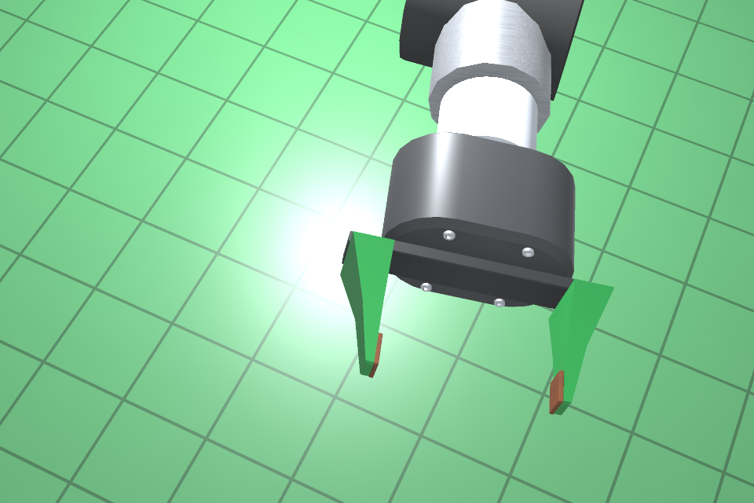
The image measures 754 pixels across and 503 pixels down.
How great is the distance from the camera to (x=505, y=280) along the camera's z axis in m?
0.441

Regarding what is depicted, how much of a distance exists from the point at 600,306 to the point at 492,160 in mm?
77

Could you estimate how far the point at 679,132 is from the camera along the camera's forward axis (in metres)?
0.656

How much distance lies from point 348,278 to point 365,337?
3.7cm

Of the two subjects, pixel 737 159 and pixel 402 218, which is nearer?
pixel 402 218

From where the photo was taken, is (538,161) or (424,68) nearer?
(538,161)

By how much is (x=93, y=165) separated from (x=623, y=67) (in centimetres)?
34.5

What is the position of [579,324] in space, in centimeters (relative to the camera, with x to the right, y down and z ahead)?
(8.4, 3.0, 42.8)

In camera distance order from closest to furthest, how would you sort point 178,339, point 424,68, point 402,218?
point 402,218 → point 178,339 → point 424,68

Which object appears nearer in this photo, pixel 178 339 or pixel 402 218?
pixel 402 218

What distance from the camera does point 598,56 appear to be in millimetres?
686

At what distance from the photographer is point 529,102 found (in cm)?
48.3

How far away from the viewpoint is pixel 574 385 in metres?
0.417

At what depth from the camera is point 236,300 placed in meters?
0.584

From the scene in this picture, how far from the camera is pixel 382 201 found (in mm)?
622

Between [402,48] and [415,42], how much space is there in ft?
0.034

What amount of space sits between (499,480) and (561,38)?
0.741ft

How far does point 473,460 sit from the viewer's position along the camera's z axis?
54.1 centimetres

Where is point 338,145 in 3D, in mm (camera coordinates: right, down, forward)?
(-24, -66, 642)

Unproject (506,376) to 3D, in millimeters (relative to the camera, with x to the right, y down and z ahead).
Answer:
(71, 68, 566)

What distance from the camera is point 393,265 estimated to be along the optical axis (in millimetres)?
442

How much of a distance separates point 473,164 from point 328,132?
8.63 inches

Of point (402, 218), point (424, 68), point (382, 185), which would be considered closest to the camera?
point (402, 218)
